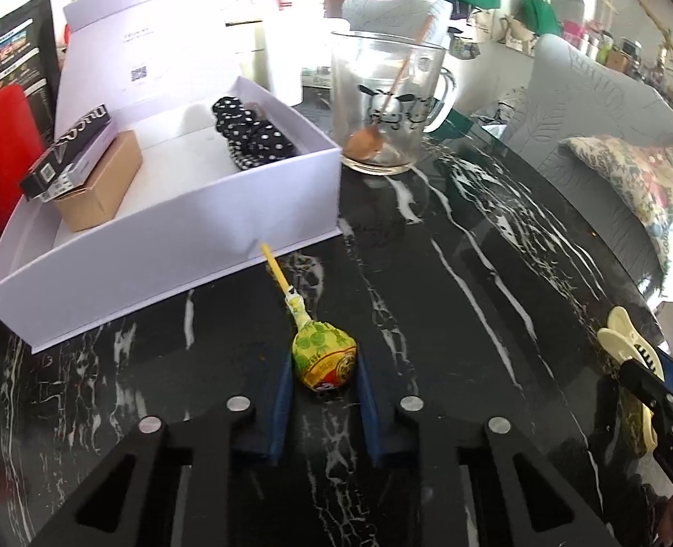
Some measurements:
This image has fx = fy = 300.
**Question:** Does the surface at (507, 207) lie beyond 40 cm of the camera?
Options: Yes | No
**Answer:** No

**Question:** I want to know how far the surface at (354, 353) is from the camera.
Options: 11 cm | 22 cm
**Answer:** 11 cm

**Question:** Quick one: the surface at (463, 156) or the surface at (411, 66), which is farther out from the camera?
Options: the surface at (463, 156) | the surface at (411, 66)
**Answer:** the surface at (463, 156)

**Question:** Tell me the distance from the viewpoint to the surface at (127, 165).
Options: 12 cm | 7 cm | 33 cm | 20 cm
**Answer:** 20 cm

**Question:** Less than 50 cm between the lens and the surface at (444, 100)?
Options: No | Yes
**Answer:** Yes

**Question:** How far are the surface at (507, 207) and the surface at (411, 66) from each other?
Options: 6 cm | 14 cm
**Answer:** 14 cm

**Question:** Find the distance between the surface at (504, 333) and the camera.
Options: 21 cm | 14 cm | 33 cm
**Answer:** 14 cm

